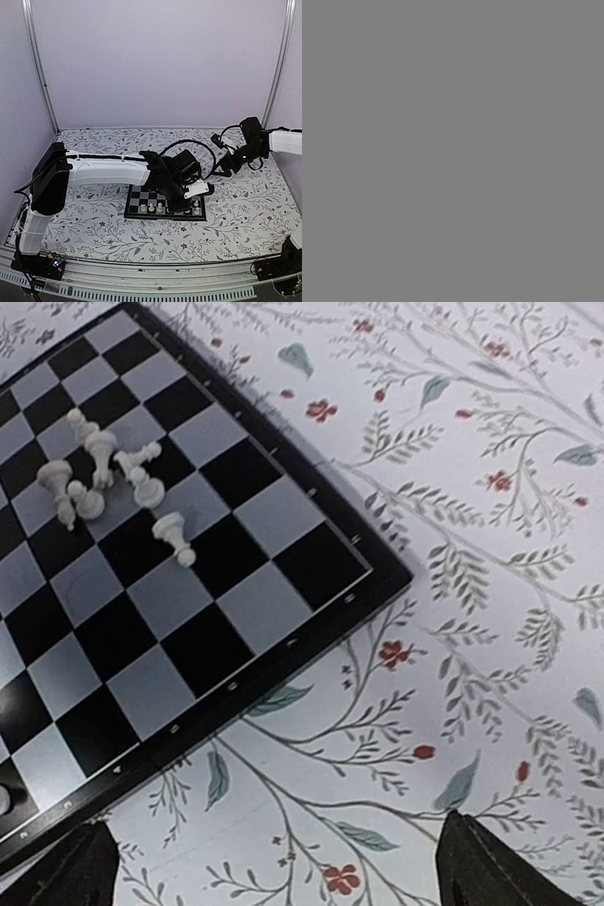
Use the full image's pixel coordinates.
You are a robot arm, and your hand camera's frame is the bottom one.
- Compute the distance between the fingertips and the board near [197, 635].
Options: 128 millimetres | 224 millimetres
- 128 millimetres
